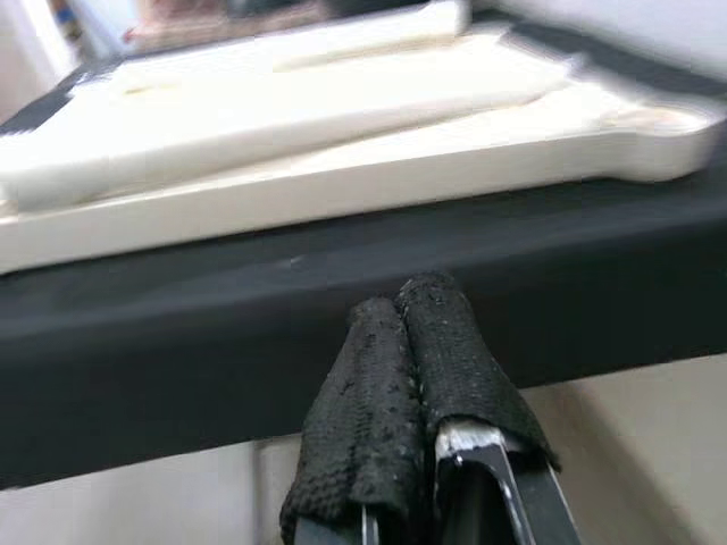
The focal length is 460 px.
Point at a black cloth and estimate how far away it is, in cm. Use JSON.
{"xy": [361, 447], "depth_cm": 5.7}
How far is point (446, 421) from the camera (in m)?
0.059
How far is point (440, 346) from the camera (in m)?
0.070
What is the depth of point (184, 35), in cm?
105.0
